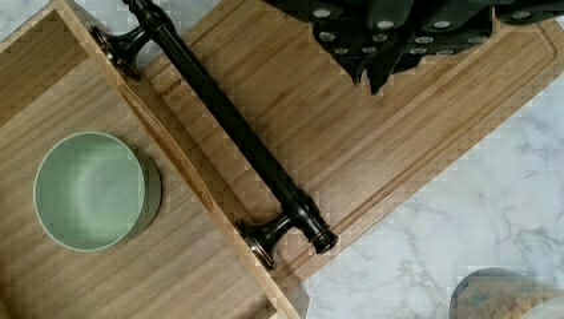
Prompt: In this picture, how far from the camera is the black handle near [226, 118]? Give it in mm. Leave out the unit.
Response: 376

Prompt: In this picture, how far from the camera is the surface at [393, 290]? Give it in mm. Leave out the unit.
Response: 434

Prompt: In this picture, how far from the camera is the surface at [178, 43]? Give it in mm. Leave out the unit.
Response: 389

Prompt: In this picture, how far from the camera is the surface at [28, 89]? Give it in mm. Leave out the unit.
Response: 433

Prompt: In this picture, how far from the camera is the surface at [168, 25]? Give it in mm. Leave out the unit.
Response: 391

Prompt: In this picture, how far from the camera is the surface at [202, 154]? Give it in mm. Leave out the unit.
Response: 436

